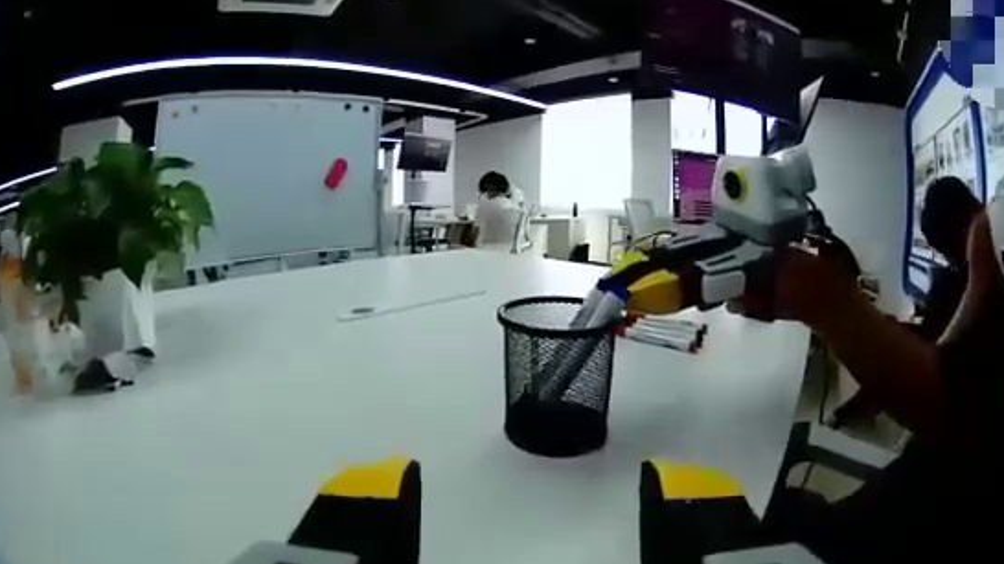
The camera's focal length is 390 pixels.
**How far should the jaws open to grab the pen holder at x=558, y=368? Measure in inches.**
3.0

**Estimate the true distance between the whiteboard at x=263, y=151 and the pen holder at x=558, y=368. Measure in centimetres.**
135.3

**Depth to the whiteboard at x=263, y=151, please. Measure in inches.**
42.4

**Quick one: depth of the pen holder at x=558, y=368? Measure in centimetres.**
25.0

